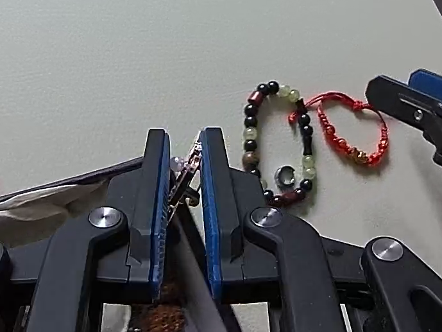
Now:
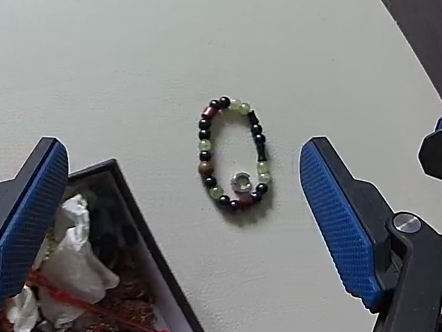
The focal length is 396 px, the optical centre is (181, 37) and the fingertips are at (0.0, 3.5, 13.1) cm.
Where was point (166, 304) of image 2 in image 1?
[201, 310]
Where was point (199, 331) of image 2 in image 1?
out of view
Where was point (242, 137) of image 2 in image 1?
[289, 127]
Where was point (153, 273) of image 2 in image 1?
[192, 277]
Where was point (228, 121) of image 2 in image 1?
[275, 109]
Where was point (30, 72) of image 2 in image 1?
[58, 39]
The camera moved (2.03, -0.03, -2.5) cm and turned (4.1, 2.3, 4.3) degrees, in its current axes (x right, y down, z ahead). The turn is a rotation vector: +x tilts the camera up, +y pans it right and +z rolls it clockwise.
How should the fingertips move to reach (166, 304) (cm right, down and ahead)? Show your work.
Same point in image 1: (201, 310)
Lens distortion: significant, but it mostly cancels in the depth
With the camera's turn undone = (201, 310) rotated by (-4.1, -2.3, -4.3) degrees = (208, 351)
Parallax in y = 351 - 304 = 47 px
Pixels from centre = 351 - 37 = 314 px
Depth = (focal length · move down - pixels from centre · move ahead) / parallax = (396 · (-0.03) - 314 · (-2.5)) / 47 = (-11.88 - (-785)) / 47 = 773.12 / 47 = 16.4 cm
Right of the camera ≈ -0.7 cm
Down from the camera ≈ 13.2 cm
From the fingertips = (right, down, depth) - fingertips = (-0.7, 13.2, 16.4) - (0.0, 3.5, 13.1) = (-0.7, 9.7, 3.3) cm
Between the fingers? no
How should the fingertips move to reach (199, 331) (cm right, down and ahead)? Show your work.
Same point in image 1: out of view, so can't triangulate
Depth by eye ≈ 13.8 cm
Right of the camera ≈ 0.8 cm
Down from the camera ≈ 12.8 cm
From the fingertips = (right, down, depth) - fingertips = (0.8, 12.8, 13.8) - (0.0, 3.5, 13.1) = (0.8, 9.3, 0.7) cm
Between the fingers? no
